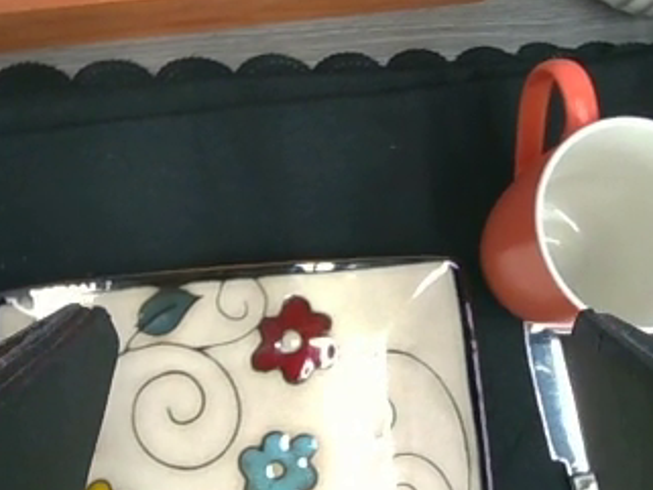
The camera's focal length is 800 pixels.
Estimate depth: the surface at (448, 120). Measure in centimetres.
38.8 centimetres
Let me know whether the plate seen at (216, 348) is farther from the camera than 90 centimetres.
no
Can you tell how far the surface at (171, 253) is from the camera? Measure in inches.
14.3 inches
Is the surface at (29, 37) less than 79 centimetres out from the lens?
yes
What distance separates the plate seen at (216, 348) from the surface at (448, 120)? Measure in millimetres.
155 millimetres
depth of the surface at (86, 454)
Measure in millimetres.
138 millimetres
